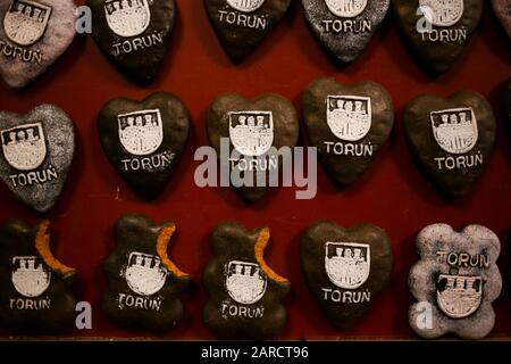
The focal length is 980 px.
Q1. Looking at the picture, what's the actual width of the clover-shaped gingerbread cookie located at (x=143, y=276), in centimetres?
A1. Close to 4.1 centimetres.

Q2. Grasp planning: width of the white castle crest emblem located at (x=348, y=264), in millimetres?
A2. That'd be about 27 millimetres.

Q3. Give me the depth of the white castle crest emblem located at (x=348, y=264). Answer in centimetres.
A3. I'd estimate 50.7 centimetres.

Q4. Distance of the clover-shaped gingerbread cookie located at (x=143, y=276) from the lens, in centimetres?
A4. Maybe 51.0 centimetres.

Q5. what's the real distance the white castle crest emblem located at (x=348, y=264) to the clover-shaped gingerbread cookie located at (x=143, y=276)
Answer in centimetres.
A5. roughly 10.6 centimetres

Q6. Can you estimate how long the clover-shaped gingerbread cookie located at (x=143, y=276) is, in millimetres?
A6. My estimate is 60 millimetres.

